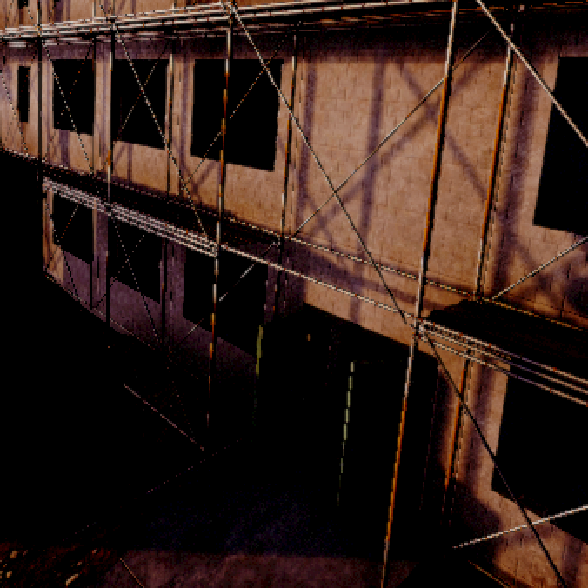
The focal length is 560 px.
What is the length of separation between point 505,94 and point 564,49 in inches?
34.0

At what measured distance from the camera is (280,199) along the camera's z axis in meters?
10.8

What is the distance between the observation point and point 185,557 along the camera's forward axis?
8.93 m

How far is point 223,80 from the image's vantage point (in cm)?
1312

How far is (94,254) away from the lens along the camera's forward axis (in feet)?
55.7

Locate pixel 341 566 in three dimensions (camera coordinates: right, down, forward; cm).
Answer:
(69, 388, 887)

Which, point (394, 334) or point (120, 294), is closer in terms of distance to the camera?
point (394, 334)

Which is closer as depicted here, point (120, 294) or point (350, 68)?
point (350, 68)

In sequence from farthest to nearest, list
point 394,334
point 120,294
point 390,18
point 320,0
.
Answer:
1. point 120,294
2. point 394,334
3. point 390,18
4. point 320,0

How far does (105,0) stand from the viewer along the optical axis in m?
14.2

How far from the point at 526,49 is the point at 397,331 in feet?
15.5

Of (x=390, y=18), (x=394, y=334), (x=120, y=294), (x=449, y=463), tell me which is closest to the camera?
(x=390, y=18)

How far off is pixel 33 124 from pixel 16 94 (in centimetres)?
193

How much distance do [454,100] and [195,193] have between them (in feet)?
22.3

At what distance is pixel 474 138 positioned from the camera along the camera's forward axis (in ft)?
25.5

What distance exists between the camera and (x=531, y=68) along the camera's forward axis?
5.36m

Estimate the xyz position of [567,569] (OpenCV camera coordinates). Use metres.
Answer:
(3.69, 3.62, 8.23)

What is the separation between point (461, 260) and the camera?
8.34m

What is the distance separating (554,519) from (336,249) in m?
5.04

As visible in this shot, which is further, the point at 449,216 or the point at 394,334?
the point at 394,334

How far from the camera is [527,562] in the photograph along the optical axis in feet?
28.4

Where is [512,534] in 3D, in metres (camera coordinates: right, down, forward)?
(3.14, 3.38, 8.72)

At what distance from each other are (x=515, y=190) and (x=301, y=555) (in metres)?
6.20
